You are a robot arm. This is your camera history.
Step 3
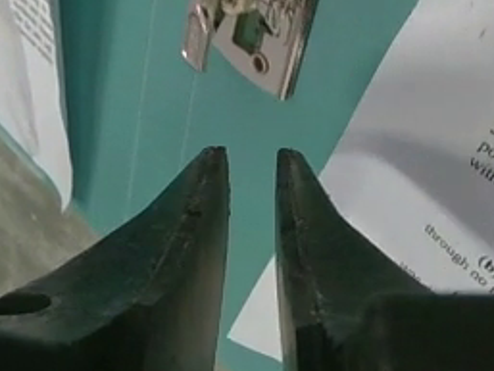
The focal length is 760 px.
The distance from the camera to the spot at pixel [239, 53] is 18.8cm.
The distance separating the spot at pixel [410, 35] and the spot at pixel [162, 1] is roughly 8.0cm.
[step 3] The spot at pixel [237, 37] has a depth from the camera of 18.6cm.
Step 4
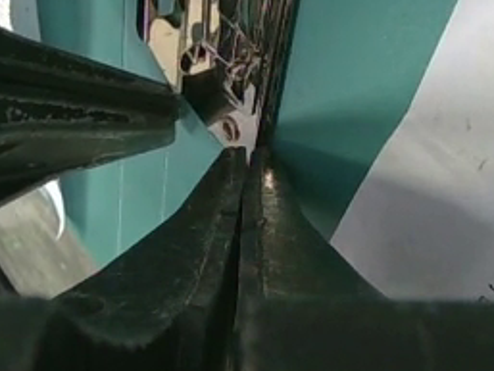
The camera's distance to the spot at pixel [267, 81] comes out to 13.4cm.
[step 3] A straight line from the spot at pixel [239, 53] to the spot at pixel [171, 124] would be 4.3cm long.
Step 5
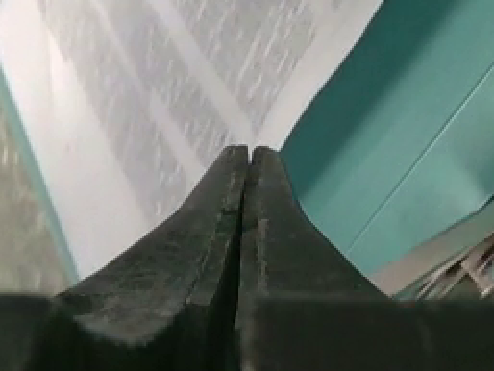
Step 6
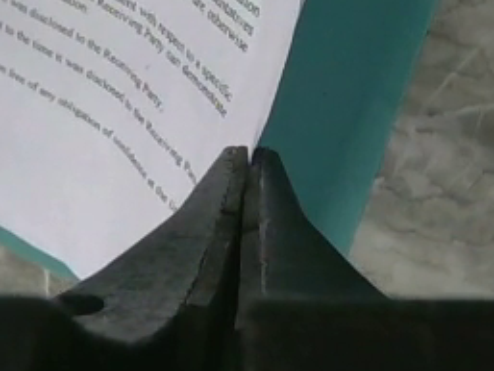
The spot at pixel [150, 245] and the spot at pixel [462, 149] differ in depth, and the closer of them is the spot at pixel [150, 245].
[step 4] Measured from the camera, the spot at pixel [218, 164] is 13.3cm away.
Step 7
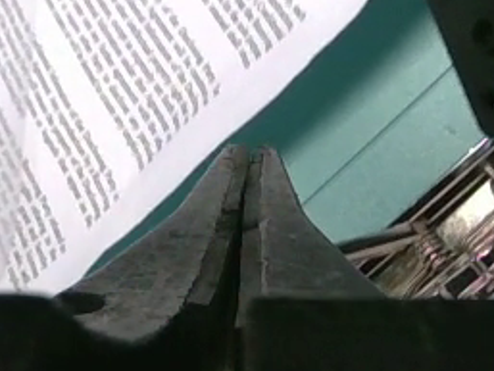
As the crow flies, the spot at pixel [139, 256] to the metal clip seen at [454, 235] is 11.8cm.
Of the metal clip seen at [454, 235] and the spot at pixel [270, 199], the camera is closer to the spot at pixel [270, 199].
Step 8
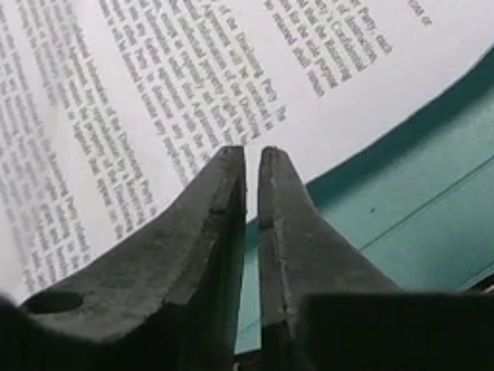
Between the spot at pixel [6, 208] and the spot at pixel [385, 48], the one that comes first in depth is the spot at pixel [385, 48].
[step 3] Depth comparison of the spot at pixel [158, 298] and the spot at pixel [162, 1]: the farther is the spot at pixel [162, 1].
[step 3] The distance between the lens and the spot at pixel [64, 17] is 24.5cm.
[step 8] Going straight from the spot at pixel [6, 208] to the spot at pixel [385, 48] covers 13.3cm.
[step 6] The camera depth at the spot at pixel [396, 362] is 3.3cm.
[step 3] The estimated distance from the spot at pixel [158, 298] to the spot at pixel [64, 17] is 18.6cm.
